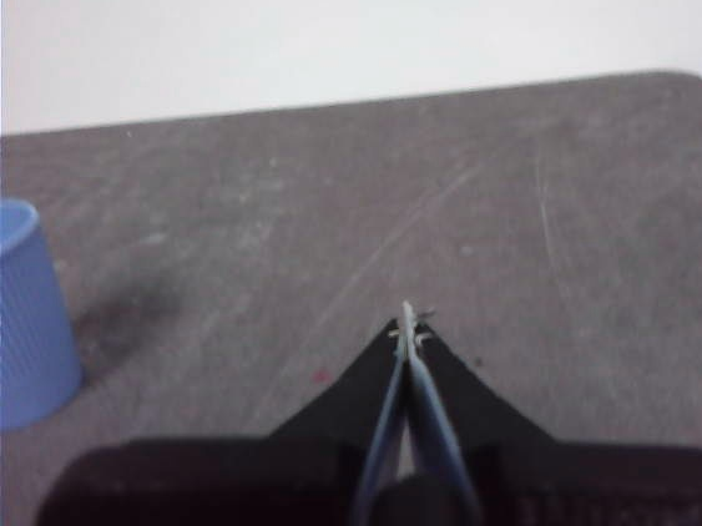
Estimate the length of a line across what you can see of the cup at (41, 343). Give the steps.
Real size ≈ 10.3 cm
Endpoints: (41, 228), (41, 418)
Size in the image = 418 - 228 = 190 px
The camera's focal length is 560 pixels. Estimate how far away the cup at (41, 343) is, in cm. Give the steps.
Depth = focal length · real size / size in the image = 560 · 10.3 / 190 = 30.4 cm
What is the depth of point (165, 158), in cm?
63.0
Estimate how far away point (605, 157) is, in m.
0.542
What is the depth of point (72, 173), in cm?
61.3
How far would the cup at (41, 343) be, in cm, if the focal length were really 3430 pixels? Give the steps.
Depth = focal length · real size / size in the image = 3430 · 10.3 / 190 = 185.9 cm
